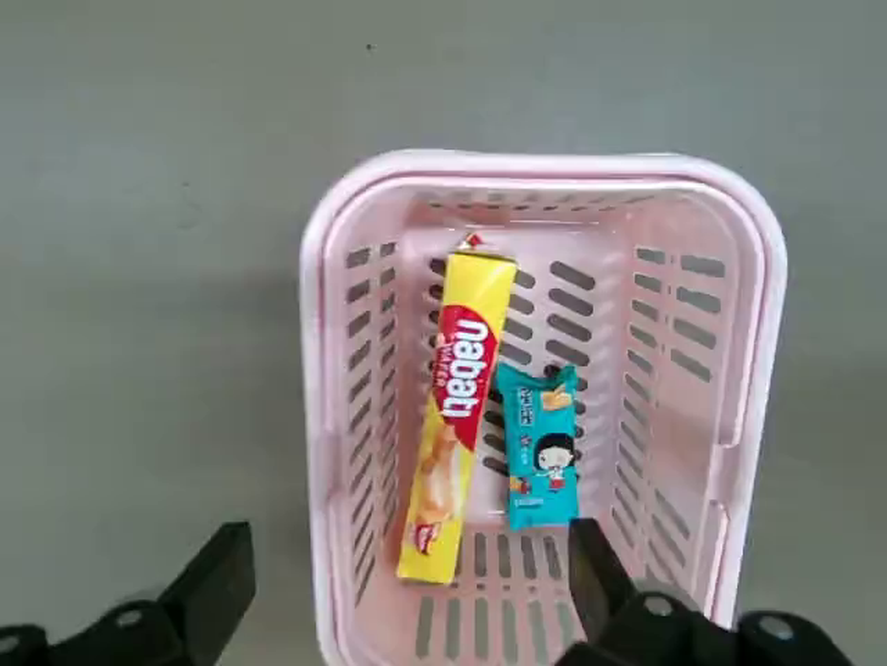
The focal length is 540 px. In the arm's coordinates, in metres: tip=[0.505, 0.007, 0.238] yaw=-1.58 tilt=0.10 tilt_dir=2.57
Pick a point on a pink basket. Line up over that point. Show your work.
Pink basket: at (326, 415)
Spot straight below the gripper: (444, 384)
Gap right in the picture: about -0.049 m
Gap up in the picture: about 0.003 m
Picture right, in the arm's axes = (cos(yaw), sin(yaw)) = (cos(-1.58), sin(-1.58)) = (-0.009, -1.000)
Picture up, in the arm's axes = (-sin(yaw), cos(yaw)) = (1.000, -0.009)
Move = gap right * picture right + gap up * picture up = -0.049 * (-0.009, -1.000) + 0.003 * (1.000, -0.009) = (0.003, 0.049) m
Target = tip + move = (0.505, 0.007) + (0.003, 0.049) = (0.508, 0.056) m
Length of the move = sqrt(0.003^2 + 0.049^2) = 0.049 m
Lined up before moving (within 0.02 m)? 0.049 >= 0.02, so no
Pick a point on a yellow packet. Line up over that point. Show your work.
Yellow packet: at (456, 404)
Spot straight below the gripper: (444, 384)
Gap right in the picture: about 0.007 m
Gap up in the picture: about -0.011 m
Picture right, in the arm's axes = (cos(yaw), sin(yaw)) = (cos(-1.58), sin(-1.58)) = (-0.009, -1.000)
Picture up, in the arm's axes = (-sin(yaw), cos(yaw)) = (1.000, -0.009)
Move = gap right * picture right + gap up * picture up = 0.007 * (-0.009, -1.000) + (-0.011) * (1.000, -0.009) = (-0.011, -0.007) m
Target = tip + move = (0.505, 0.007) + (-0.011, -0.007) = (0.494, 0.000) m
Length of the move = sqrt((-0.011)^2 + (-0.007)^2) = 0.013 m
Lined up before moving (within 0.02 m)? 0.013 < 0.02, so yes
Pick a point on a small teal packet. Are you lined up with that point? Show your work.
Small teal packet: at (542, 446)
Spot straight below the gripper: (444, 384)
Gap right in the picture: about 0.063 m
Gap up in the picture: about -0.061 m
Picture right, in the arm's axes = (cos(yaw), sin(yaw)) = (cos(-1.58), sin(-1.58)) = (-0.009, -1.000)
Picture up, in the arm's axes = (-sin(yaw), cos(yaw)) = (1.000, -0.009)
Move = gap right * picture right + gap up * picture up = 0.063 * (-0.009, -1.000) + (-0.061) * (1.000, -0.009) = (-0.062, -0.062) m
Target = tip + move = (0.505, 0.007) + (-0.062, -0.062) = (0.443, -0.055) m
Length of the move = sqrt((-0.062)^2 + (-0.062)^2) = 0.088 m
Lined up (within 0.02 m)? 0.088 >= 0.02, so no
